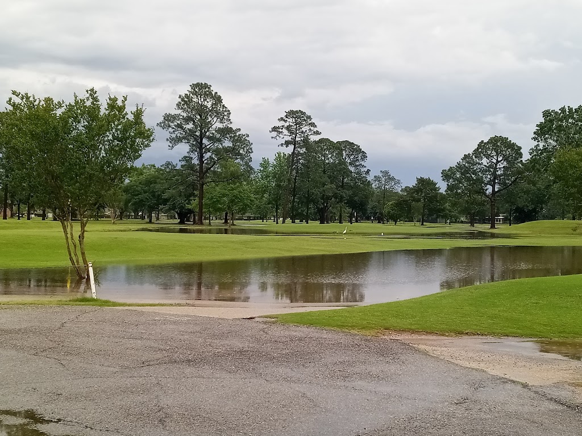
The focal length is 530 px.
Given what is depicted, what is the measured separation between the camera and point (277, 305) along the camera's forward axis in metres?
18.0

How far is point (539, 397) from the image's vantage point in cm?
727

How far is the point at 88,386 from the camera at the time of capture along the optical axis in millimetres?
7184

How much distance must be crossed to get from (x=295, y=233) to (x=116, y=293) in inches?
1879

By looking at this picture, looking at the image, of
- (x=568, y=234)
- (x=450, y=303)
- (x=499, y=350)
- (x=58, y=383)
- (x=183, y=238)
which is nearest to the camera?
(x=58, y=383)

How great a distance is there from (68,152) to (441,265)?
2216 cm

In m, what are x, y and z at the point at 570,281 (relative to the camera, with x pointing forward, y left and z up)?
(17.83, -9.49, -2.17)

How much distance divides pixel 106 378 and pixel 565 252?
45122 mm

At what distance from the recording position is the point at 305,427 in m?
6.00

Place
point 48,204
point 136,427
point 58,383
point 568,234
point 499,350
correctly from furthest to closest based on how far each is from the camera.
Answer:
point 568,234 → point 48,204 → point 499,350 → point 58,383 → point 136,427

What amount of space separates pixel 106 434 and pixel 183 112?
7293 cm

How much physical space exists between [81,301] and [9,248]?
19.9 m

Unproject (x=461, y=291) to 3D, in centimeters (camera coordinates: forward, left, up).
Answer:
(1900, -615, -266)

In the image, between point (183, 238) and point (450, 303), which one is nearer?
point (450, 303)

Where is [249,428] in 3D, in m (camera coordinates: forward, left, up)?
(5.90, 0.47, -2.36)

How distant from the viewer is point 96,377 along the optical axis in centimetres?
758

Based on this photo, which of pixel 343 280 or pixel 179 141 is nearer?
pixel 343 280

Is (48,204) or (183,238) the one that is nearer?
(48,204)

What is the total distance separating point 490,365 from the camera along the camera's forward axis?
9.16 meters

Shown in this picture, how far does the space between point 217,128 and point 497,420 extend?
238 feet

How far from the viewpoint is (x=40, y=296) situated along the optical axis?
1830 centimetres

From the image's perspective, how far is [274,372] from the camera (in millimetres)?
8078

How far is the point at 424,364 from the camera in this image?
29.2 feet
